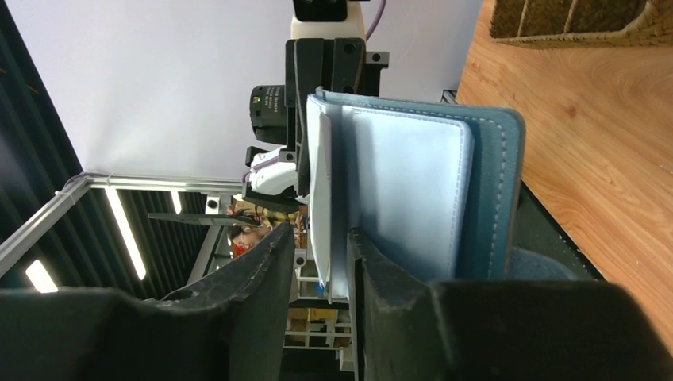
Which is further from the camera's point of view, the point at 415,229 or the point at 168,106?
the point at 168,106

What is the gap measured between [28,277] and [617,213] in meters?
2.918

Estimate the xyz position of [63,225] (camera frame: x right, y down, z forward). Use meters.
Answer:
(-1.925, 0.265, 2.411)

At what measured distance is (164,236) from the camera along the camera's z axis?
386.2 centimetres

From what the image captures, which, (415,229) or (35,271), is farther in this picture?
(35,271)

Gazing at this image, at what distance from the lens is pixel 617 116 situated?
33.1 cm

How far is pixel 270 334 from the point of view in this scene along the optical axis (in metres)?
0.106

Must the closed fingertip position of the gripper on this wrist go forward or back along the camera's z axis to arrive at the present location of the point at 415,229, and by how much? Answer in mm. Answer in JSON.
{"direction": "back", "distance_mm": 30}

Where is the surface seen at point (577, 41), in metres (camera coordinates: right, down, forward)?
(0.231, -0.139, 0.319)

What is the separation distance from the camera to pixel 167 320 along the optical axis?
4.5cm

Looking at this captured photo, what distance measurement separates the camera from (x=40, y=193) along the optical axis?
2.189 meters

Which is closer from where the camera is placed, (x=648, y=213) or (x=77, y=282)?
(x=648, y=213)

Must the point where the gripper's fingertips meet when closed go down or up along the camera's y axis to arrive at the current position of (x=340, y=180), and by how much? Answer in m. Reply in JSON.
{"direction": "up", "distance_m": 0.021}

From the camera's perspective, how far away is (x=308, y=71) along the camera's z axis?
0.242 m

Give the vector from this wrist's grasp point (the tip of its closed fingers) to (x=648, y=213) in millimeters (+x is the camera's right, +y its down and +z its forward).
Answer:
(283, 4, 146)

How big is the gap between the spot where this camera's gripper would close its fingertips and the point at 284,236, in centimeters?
2.2

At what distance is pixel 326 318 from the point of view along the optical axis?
496.8 cm

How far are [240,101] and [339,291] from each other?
74.3 centimetres

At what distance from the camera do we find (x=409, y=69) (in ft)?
2.524

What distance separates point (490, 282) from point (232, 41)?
802 millimetres

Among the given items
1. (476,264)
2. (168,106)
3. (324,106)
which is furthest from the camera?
(168,106)

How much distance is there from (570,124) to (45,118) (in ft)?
9.268

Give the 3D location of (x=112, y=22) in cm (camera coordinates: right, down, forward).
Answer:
(-46.0, -34.6, 70.2)

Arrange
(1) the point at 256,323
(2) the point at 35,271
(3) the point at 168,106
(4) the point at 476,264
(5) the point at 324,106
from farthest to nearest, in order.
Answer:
(2) the point at 35,271 > (3) the point at 168,106 > (5) the point at 324,106 > (4) the point at 476,264 > (1) the point at 256,323

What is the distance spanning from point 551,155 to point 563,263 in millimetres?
132

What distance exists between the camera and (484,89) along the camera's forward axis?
0.607m

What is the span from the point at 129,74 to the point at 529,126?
0.811 metres
